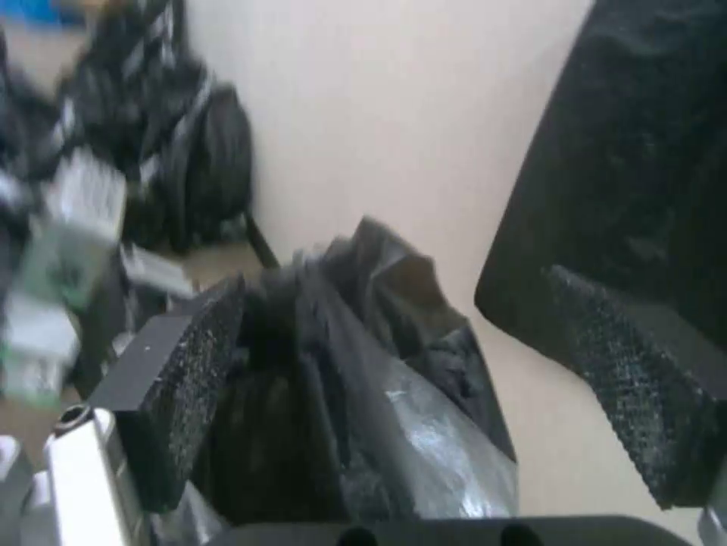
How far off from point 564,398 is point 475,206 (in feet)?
0.638

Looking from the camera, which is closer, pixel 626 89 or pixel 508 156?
pixel 626 89

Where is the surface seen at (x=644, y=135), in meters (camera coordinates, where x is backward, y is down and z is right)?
(-0.276, -0.079, 0.213)

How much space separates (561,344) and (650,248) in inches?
4.18

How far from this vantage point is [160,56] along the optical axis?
28.86 inches

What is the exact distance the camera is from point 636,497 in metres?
0.375

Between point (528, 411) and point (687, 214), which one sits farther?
point (528, 411)

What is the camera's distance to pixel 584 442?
1.334ft

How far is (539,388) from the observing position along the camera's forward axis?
437 millimetres

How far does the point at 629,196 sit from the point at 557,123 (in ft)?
0.239

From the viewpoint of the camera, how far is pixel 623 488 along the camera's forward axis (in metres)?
0.383

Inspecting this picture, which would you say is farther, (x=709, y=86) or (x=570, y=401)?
(x=570, y=401)

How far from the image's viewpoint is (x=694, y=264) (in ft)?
0.955

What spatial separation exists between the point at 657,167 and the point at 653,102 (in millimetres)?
38

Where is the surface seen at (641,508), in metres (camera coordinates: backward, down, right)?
(-0.377, 0.183, 0.287)

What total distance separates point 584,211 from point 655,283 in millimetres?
78

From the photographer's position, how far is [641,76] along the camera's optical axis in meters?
0.265

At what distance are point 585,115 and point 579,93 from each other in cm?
1.4

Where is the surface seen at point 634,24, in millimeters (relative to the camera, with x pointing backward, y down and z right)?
(-256, -132, 191)

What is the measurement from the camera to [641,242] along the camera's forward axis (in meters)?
0.305

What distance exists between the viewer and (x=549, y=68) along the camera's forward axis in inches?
13.55
